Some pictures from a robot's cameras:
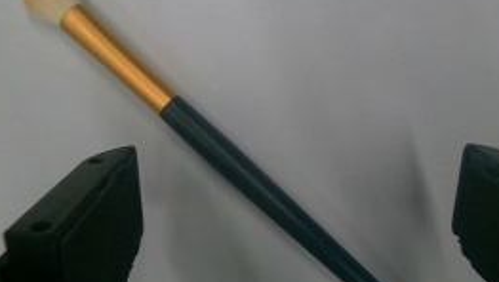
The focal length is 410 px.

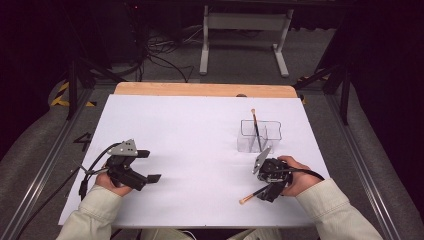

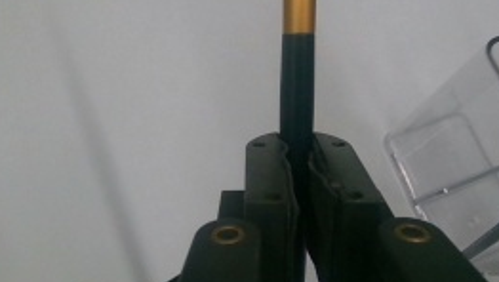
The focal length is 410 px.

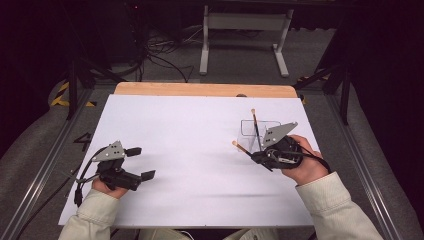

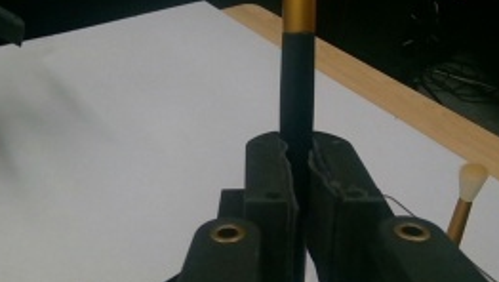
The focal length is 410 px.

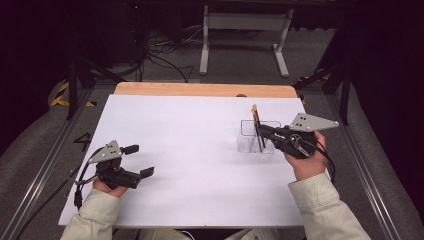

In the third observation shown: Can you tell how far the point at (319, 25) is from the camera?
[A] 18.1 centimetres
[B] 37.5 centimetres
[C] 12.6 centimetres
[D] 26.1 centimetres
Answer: D
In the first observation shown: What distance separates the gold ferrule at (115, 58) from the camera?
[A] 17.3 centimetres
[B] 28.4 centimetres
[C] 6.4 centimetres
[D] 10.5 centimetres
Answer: D
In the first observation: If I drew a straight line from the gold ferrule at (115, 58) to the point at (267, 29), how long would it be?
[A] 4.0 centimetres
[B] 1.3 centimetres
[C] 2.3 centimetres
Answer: A
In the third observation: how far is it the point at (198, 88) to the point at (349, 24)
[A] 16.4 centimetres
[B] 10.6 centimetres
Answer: B
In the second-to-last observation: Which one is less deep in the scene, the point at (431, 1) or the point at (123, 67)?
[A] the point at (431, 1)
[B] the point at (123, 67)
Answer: B
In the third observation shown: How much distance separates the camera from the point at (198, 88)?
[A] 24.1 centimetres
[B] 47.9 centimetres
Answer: A
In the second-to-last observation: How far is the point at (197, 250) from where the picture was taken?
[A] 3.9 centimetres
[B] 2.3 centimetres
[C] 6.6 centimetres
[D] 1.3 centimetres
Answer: C
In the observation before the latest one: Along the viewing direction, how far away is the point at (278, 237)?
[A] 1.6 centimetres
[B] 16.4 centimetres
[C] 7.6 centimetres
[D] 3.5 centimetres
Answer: C
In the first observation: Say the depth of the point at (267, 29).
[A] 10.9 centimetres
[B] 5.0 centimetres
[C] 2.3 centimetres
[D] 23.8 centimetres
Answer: A
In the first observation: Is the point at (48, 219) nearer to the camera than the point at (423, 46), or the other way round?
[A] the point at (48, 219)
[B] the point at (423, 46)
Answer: A
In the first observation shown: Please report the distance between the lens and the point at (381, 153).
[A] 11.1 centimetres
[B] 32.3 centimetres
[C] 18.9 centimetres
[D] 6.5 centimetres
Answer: A
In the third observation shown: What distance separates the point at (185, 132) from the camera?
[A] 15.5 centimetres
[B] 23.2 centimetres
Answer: B
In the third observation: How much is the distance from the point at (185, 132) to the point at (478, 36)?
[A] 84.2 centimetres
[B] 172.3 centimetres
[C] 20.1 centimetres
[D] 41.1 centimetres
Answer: C
